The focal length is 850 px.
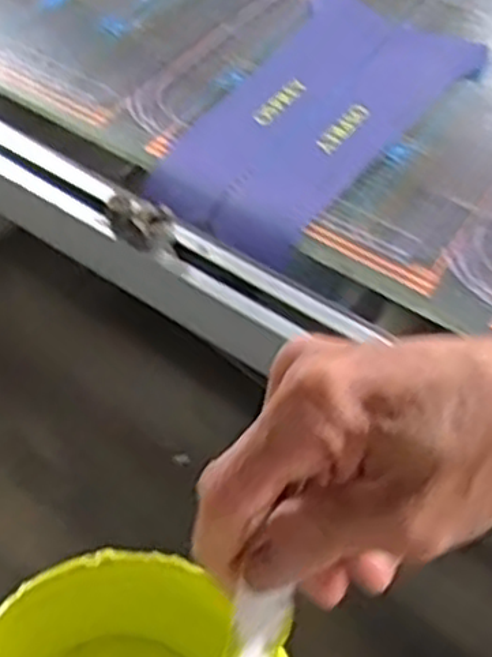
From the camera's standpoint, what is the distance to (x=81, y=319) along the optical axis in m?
1.51

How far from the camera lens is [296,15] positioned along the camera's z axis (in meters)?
1.00

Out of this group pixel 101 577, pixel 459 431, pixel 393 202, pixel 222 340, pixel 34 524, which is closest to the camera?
pixel 459 431

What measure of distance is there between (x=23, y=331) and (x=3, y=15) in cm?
68.7

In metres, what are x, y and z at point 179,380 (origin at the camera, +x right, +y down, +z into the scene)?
(-0.111, 0.084, 1.414)

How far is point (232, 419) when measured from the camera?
1.39 m

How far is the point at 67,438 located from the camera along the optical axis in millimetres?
1442

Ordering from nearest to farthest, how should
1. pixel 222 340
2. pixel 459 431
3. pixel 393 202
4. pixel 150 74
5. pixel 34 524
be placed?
pixel 459 431
pixel 222 340
pixel 393 202
pixel 150 74
pixel 34 524

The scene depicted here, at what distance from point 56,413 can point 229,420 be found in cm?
30.8

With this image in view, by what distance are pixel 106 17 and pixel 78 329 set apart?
25.90 inches

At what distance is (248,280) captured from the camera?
722 mm

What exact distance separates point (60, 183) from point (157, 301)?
0.15m

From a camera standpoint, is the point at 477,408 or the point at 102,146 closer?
the point at 477,408

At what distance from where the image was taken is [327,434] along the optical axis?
0.26 meters

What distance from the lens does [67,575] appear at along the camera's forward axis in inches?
13.64

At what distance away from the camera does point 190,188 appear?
2.694 ft

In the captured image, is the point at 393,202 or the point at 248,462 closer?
the point at 248,462

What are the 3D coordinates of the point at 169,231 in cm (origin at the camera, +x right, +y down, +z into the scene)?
(-6.7, -8.5, 73.7)

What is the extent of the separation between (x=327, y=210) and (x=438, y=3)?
0.39 m

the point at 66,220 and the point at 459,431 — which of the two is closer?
the point at 459,431

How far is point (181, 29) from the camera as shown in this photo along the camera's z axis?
3.192 feet

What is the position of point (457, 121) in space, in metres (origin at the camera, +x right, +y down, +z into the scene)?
(0.223, -0.218, 0.890)

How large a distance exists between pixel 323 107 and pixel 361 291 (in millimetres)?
248
